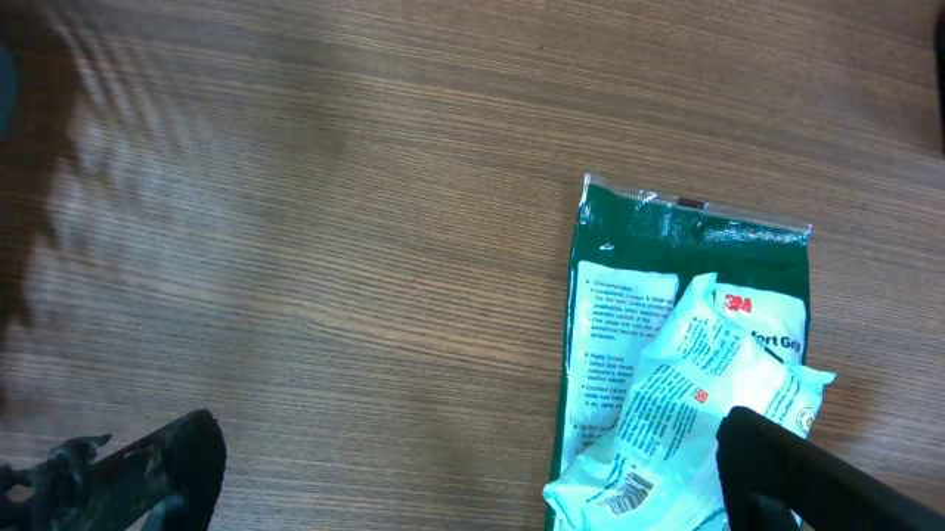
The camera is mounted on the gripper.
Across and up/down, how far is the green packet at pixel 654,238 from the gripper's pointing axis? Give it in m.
0.093 metres to the right, 0.023 metres down
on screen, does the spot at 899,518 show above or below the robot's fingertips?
below
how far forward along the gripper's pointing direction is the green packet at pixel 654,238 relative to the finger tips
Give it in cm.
15.8 centimetres
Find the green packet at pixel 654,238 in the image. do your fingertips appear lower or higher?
lower
